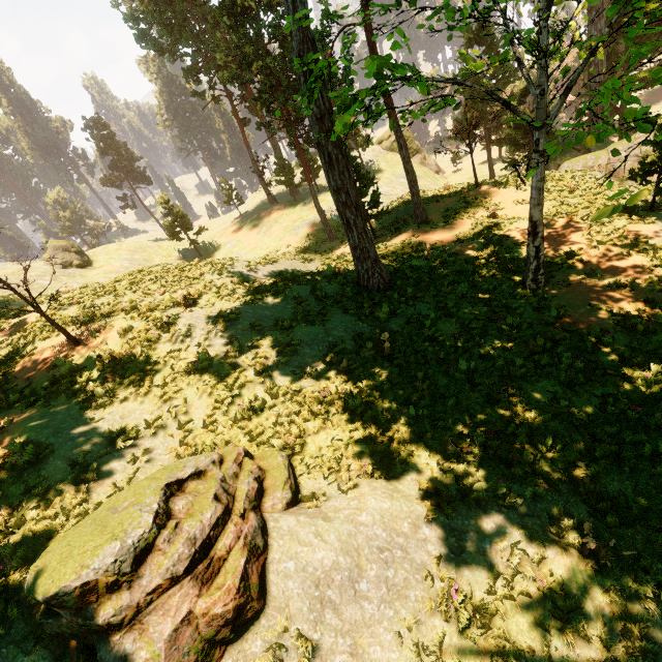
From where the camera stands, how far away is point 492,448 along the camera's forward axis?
671 centimetres

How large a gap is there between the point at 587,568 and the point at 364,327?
7.59 metres

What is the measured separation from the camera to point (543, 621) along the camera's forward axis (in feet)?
16.3

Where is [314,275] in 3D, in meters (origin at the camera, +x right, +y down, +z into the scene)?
(-0.72, -2.49, 14.90)

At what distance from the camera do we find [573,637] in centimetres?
486

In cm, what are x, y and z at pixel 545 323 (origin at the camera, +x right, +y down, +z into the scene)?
(639, -23, 985)

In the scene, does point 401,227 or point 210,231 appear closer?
point 401,227

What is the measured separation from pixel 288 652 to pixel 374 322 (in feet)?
28.0

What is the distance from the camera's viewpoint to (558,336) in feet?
30.4

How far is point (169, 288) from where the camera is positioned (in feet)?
45.8

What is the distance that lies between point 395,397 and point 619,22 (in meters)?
43.1

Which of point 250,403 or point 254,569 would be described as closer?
point 254,569

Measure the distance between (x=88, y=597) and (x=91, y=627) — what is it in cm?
45

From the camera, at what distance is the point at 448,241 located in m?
18.1

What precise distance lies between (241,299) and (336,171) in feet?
18.9

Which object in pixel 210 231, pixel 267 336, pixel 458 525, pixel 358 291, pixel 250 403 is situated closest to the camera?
pixel 458 525

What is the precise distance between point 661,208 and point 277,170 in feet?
126

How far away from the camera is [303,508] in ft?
19.3

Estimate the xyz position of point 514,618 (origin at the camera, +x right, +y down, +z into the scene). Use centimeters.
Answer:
(279, 436, 503)

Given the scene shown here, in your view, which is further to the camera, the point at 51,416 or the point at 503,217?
the point at 503,217

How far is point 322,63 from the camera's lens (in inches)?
294

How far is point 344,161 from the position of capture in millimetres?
10656

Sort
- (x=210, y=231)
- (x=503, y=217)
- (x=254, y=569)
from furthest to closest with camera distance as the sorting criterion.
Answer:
(x=210, y=231), (x=503, y=217), (x=254, y=569)
